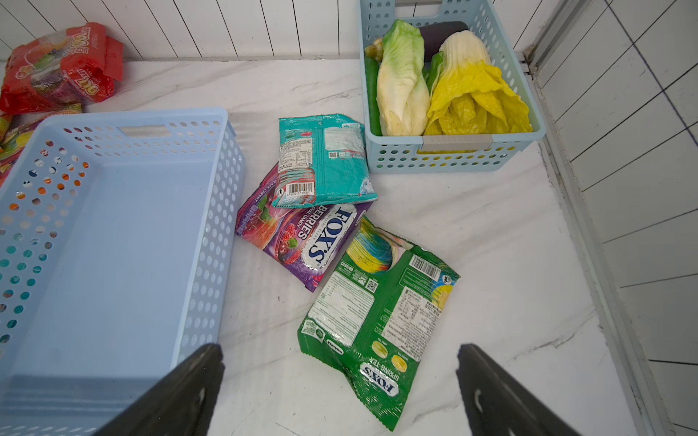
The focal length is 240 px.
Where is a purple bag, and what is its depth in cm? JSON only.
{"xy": [302, 237], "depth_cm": 30.9}
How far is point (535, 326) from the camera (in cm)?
28.4
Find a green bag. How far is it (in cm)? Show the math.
Position in the image: (377, 317)
Endpoints: (321, 292), (425, 349)
Apparent size = √((425 - 321)² + (349 - 292)²) = 119 px
True size ≈ 12.8 cm
Distance from the camera = focal length × true size / apparent size = 240 × 12.8 / 119 = 25.8 cm
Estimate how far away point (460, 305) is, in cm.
29.5
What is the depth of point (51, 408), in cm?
25.6
